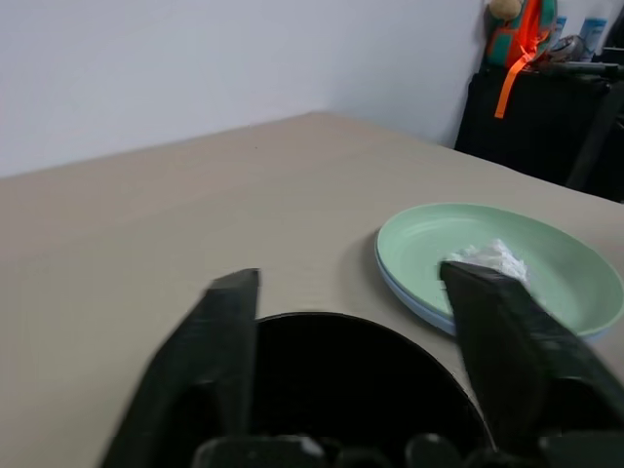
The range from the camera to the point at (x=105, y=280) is 32.6cm.
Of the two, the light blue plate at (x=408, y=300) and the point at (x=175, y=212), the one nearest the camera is the light blue plate at (x=408, y=300).
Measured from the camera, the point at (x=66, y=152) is 49.1cm away.
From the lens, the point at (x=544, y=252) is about 35.7cm away.
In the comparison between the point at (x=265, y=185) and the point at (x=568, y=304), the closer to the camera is the point at (x=568, y=304).
